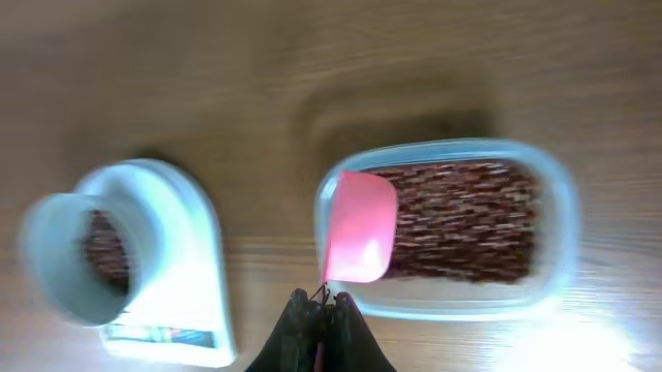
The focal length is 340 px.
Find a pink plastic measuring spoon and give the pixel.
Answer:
(360, 227)

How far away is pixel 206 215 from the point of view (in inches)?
12.71

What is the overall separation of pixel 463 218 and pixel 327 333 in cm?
20.1

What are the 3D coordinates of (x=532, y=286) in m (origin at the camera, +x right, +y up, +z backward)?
(0.136, -0.068, -0.223)

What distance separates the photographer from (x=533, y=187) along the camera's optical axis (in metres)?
0.22

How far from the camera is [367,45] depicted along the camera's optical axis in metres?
0.28

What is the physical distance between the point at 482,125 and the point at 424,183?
0.08 metres

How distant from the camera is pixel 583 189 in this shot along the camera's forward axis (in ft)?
0.85

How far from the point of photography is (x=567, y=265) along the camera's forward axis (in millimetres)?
203

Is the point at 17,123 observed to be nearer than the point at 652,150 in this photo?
No

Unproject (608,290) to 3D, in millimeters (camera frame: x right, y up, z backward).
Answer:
(223, -84, -264)

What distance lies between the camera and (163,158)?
35.1cm

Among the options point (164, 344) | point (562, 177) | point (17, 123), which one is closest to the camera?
point (562, 177)

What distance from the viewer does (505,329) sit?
0.29 metres

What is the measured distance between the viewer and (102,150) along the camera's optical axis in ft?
1.21

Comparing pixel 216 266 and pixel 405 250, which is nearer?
pixel 405 250

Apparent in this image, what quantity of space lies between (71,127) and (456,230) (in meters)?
0.42

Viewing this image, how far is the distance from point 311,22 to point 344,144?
0.362 feet
